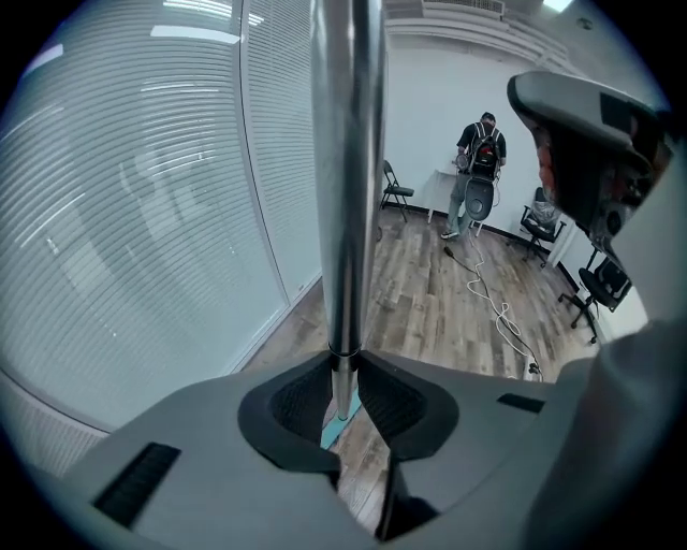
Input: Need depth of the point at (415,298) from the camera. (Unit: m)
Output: 1.051
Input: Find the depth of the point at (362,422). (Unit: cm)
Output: 53.2
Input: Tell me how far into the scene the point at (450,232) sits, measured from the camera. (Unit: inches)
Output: 63.4
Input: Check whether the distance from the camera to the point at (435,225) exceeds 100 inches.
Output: Nope
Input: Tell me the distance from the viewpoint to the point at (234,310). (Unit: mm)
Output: 629
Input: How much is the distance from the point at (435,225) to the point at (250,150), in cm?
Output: 226.9
